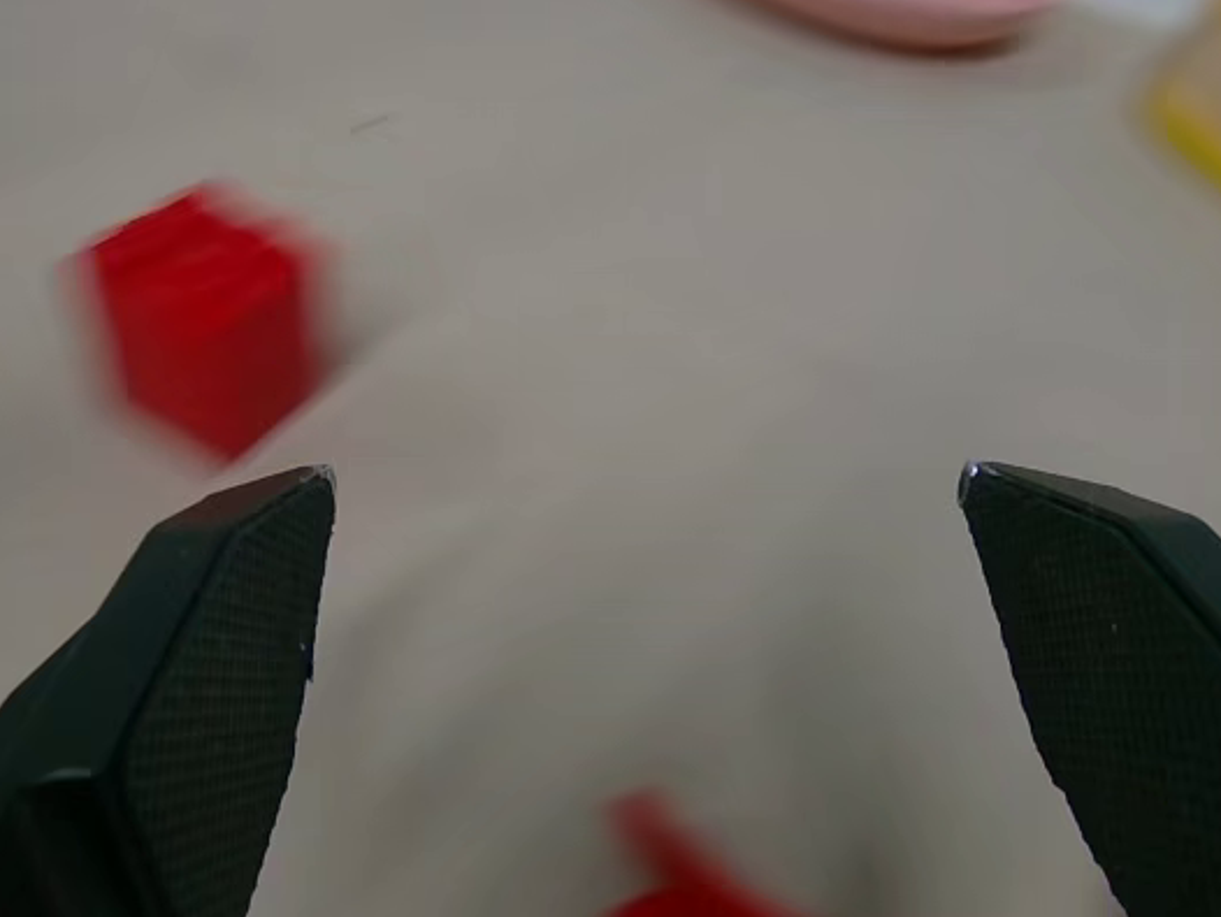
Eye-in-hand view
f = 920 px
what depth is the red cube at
159 mm
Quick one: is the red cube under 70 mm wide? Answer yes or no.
yes
